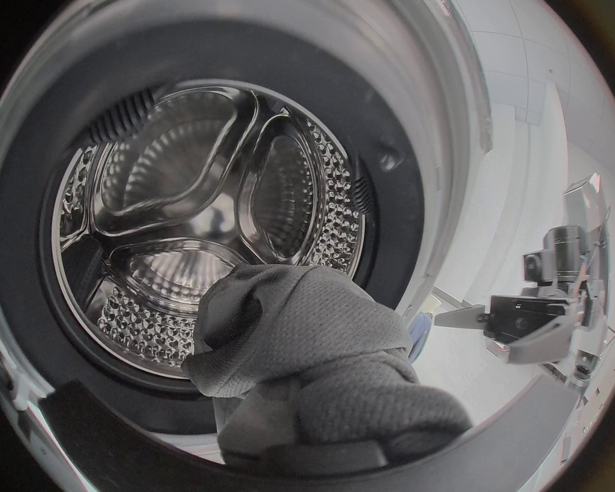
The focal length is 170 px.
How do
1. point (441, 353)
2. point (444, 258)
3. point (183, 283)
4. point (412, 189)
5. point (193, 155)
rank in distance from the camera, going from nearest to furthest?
point (412, 189)
point (444, 258)
point (193, 155)
point (183, 283)
point (441, 353)

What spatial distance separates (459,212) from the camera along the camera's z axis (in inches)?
5.86

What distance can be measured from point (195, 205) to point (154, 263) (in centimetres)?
15.0

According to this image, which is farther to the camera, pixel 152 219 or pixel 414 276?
pixel 152 219

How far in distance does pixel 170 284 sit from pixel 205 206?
18.2 cm

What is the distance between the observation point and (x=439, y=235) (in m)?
0.149

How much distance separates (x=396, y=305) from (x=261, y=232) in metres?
0.287

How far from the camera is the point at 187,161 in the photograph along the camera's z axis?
0.227 metres

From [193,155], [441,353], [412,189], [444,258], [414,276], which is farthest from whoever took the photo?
[441,353]

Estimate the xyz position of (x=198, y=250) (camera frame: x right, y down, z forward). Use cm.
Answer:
(-22.0, 0.9, 30.3)

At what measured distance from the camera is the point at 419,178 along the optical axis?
0.269 feet

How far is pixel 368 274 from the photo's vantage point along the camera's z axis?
0.608 ft

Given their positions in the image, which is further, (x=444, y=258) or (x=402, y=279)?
(x=444, y=258)

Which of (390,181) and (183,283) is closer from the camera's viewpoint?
(390,181)

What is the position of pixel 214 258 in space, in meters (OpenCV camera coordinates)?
(-0.194, 0.025, 0.326)

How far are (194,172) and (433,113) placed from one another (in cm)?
31.8

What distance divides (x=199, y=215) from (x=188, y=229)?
0.118 feet

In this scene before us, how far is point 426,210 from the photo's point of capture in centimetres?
9.7

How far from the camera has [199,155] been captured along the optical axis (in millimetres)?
233

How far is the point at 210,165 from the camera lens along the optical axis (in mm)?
246

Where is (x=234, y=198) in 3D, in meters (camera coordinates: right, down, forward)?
(-0.134, -0.089, 0.292)

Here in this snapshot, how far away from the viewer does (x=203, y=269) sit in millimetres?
321

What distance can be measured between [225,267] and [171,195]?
7.12 inches
